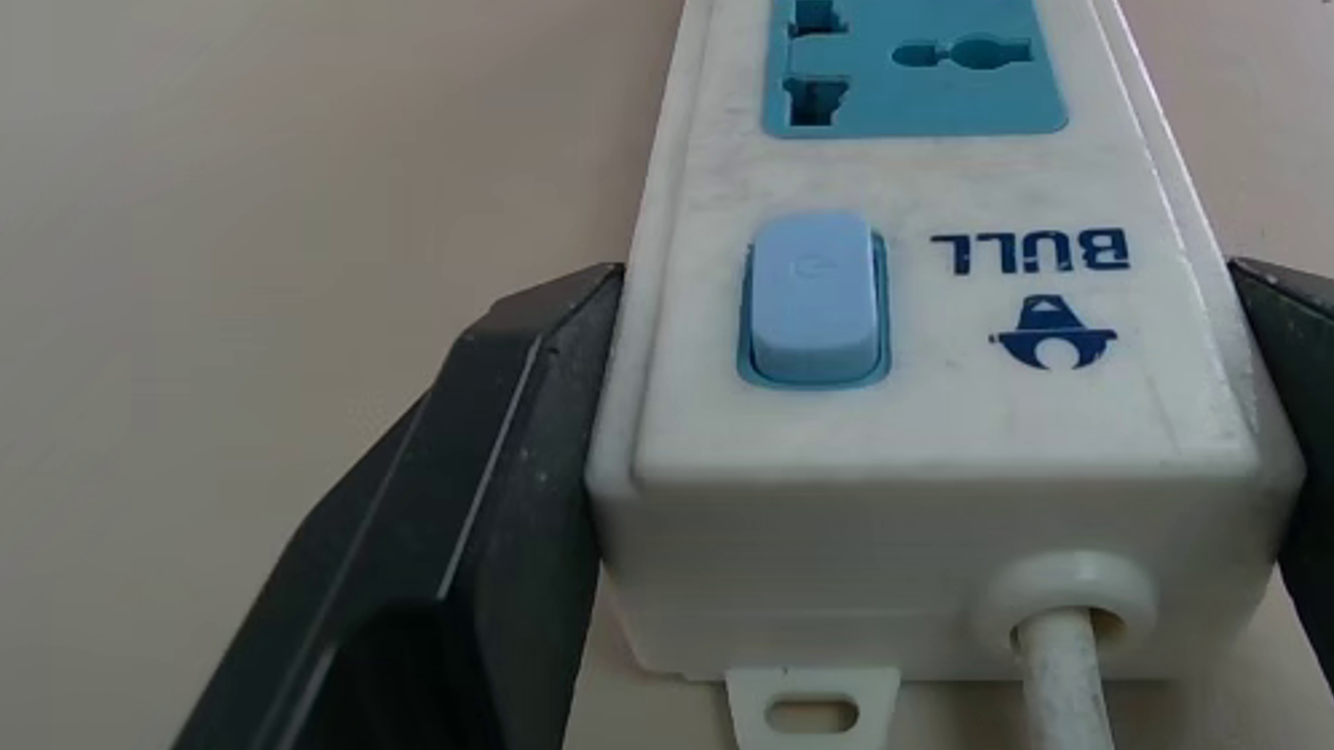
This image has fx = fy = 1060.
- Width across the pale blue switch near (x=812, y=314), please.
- 1.0 cm
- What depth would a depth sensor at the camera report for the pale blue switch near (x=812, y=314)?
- 8.7 cm
